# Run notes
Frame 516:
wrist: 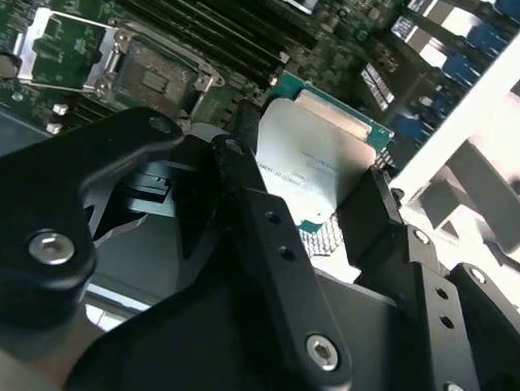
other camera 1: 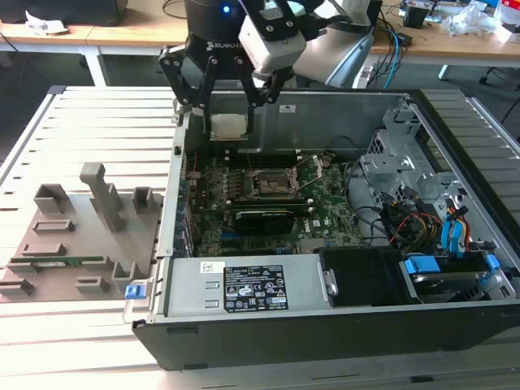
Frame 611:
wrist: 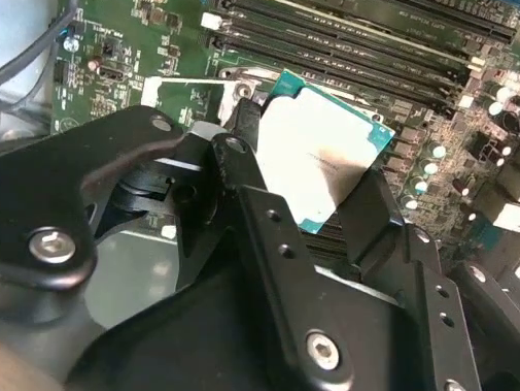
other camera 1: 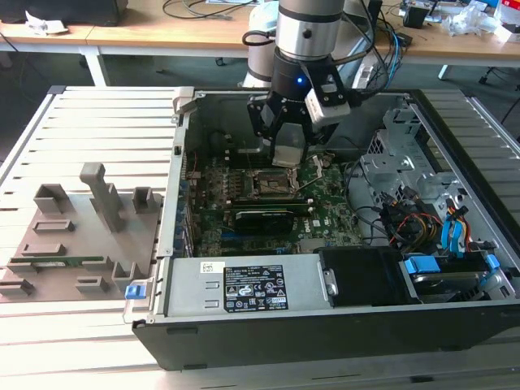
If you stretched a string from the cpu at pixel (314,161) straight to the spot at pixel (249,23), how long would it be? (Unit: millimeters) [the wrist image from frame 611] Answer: 115 millimeters
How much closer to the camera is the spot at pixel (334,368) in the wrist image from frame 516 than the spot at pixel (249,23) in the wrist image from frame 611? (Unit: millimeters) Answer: 157 millimeters
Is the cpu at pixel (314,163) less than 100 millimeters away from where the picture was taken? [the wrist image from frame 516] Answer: No
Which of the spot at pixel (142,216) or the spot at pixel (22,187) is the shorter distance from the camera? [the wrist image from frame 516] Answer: The spot at pixel (22,187)
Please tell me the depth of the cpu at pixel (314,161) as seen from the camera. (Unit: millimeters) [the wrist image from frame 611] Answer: 142 millimeters
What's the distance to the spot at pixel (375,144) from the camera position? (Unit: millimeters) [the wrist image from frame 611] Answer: 139 millimeters
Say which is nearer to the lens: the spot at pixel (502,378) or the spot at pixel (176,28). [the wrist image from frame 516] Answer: The spot at pixel (502,378)
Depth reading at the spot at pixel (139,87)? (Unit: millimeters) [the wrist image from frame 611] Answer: 242 millimeters
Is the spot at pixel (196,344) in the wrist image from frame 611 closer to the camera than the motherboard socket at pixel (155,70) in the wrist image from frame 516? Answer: Yes
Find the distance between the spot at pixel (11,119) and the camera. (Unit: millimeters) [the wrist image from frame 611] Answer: 268 millimeters
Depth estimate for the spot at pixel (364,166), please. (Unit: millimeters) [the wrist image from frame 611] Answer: 143 millimeters
